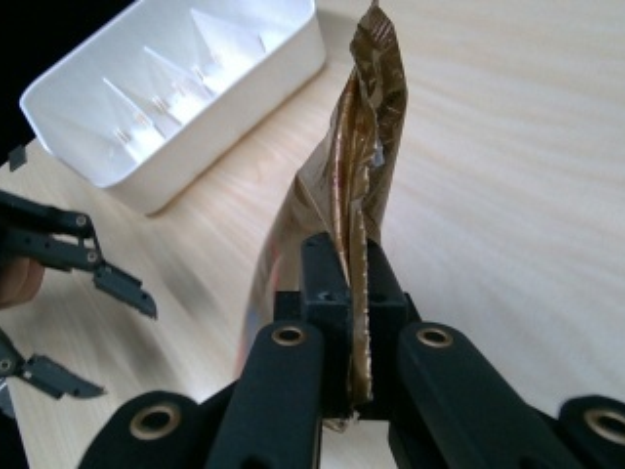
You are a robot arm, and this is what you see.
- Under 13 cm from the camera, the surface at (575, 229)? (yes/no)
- no
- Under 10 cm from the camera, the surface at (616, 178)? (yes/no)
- no
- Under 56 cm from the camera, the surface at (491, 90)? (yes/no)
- yes
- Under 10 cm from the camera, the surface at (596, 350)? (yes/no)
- no
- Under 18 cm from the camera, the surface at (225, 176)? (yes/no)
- no
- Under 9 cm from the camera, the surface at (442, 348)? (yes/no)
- yes
